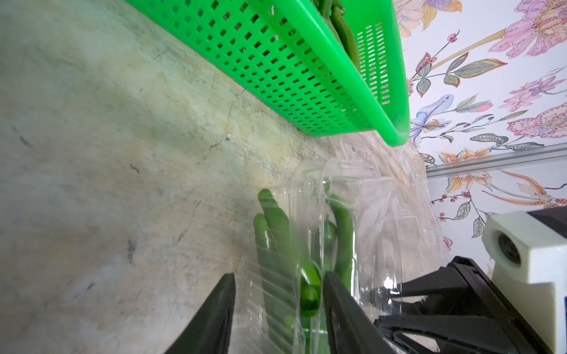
Only counting the approach direction, the bright green perforated plastic basket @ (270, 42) is forward of the fingertip plane by eight centimetres.
In image space, the end effector points at the bright green perforated plastic basket after moving up.
